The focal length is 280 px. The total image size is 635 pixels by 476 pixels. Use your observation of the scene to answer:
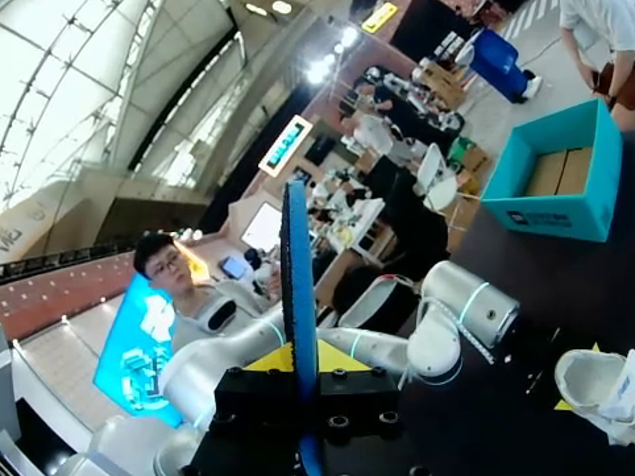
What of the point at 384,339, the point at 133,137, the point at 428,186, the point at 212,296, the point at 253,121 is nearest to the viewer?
the point at 384,339

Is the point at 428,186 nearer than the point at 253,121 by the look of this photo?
Yes

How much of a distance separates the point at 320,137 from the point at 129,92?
184.87 inches

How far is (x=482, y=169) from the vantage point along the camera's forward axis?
8.197 feet

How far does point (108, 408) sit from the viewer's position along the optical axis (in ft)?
5.09

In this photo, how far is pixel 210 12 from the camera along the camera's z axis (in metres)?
3.65

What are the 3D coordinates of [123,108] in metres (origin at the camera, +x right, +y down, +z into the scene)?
(-3.220, -2.176, 3.422)

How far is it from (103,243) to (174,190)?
219.1cm

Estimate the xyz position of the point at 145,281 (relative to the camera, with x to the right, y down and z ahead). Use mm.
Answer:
(-889, 225, 1229)

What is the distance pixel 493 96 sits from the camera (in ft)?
10.07

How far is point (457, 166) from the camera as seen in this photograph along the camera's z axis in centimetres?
267.4

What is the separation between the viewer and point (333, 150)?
268.89 inches

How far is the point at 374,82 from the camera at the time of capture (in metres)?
3.93

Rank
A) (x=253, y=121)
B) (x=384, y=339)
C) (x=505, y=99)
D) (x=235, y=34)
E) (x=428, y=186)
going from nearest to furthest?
(x=384, y=339), (x=428, y=186), (x=505, y=99), (x=235, y=34), (x=253, y=121)

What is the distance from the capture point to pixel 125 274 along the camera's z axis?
3.44m

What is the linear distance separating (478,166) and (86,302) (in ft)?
15.68

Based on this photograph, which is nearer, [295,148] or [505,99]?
[505,99]

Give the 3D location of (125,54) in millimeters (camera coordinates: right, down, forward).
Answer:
(-2847, -2777, 2728)

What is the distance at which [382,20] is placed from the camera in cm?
463.2

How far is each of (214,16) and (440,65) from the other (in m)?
4.71

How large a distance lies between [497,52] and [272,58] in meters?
5.04

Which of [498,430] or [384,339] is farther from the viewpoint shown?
[384,339]

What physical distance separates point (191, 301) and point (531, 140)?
4.302ft
